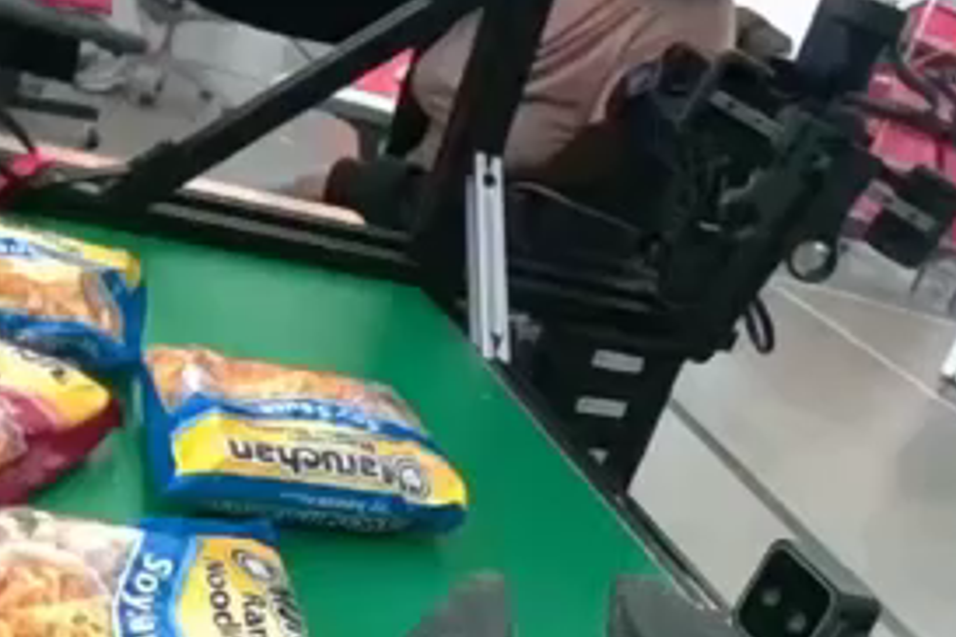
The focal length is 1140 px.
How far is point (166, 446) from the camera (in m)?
0.452
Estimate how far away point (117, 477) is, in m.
0.458
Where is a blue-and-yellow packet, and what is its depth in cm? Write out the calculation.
Location: (281, 442)
Edges: (145, 421), (446, 463)
Size in pixels = √((446 − 145)² + (463 − 421)²) = 304 px
True size ≈ 13.1 cm
Depth = focal length × true size / size in pixels = 1140 × 13.1 / 304 = 49.1 cm
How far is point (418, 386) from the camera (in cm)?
64.4
